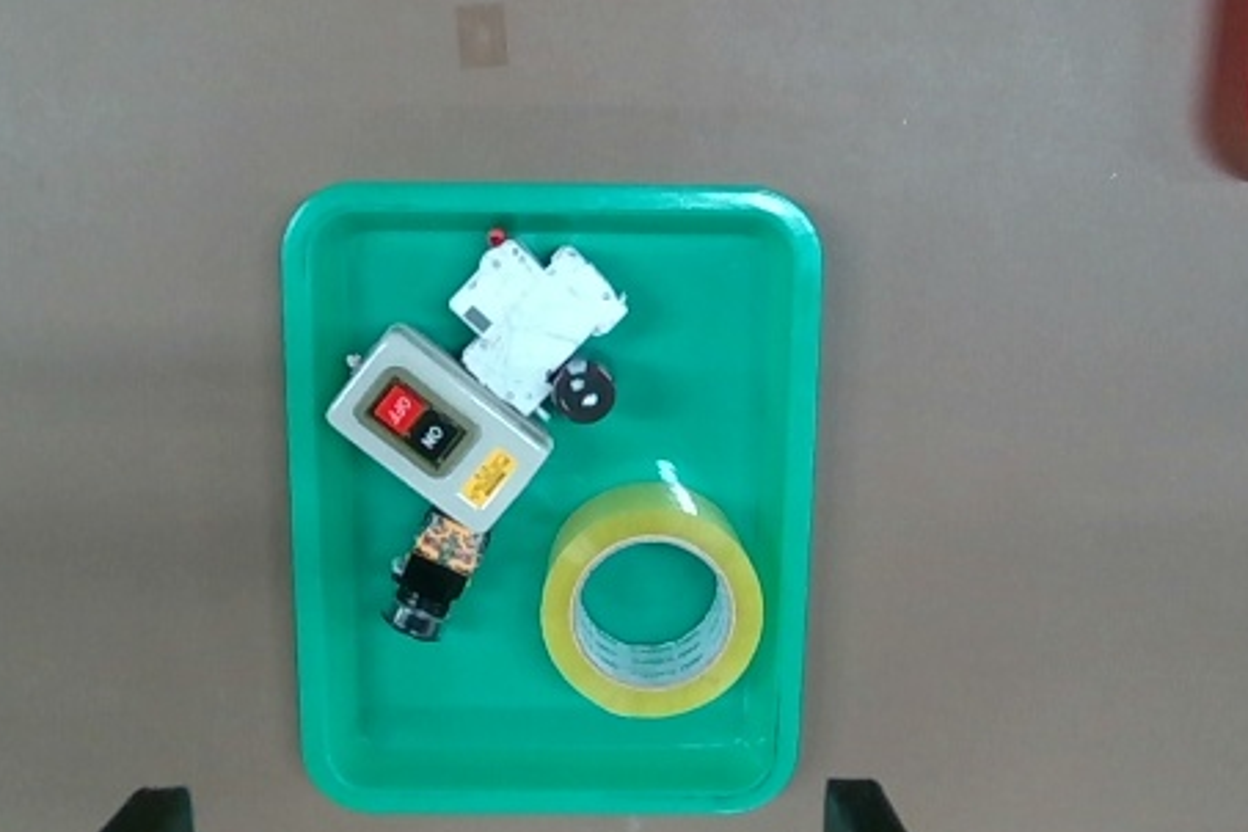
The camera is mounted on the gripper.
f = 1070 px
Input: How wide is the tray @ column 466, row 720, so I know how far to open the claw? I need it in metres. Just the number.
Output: 0.262
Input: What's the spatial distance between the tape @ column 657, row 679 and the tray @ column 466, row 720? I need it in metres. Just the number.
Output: 0.118
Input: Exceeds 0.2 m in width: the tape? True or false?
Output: False.
